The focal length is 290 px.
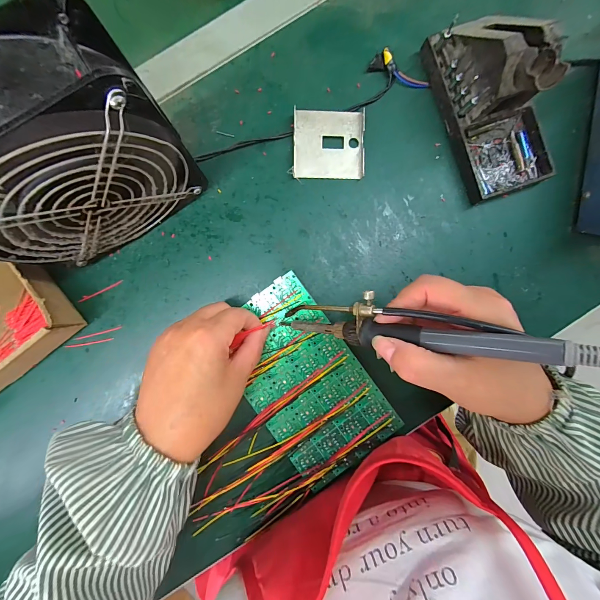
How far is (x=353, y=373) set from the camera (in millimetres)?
270

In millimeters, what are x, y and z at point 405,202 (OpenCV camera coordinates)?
(104, -97, 284)

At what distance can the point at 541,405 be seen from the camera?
181 millimetres

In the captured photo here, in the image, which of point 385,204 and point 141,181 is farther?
point 385,204

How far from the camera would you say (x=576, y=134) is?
0.299 m

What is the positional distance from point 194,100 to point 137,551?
35.1 cm

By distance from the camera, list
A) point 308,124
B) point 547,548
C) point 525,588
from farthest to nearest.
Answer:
point 308,124 > point 547,548 > point 525,588

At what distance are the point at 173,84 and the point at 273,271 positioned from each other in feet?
0.683

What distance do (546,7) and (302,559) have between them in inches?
21.53

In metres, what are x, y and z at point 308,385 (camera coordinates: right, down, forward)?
(0.007, 0.078, 0.268)

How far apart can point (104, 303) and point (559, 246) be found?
0.453 metres

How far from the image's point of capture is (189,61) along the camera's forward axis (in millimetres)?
275

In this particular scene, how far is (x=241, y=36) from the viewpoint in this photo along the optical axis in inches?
10.98

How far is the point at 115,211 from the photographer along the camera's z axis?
0.711ft

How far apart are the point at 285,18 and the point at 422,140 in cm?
18.5

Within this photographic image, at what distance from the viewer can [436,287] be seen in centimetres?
17.8

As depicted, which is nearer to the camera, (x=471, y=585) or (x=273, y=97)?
(x=471, y=585)

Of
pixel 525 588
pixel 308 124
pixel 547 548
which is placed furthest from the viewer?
pixel 308 124

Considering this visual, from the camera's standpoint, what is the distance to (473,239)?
28.8 centimetres

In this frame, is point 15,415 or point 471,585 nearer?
point 471,585

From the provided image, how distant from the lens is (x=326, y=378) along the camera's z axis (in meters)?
0.270

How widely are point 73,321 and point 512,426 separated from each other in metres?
0.352

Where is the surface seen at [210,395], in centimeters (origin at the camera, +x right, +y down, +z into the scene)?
(-5.7, 6.0, 18.4)
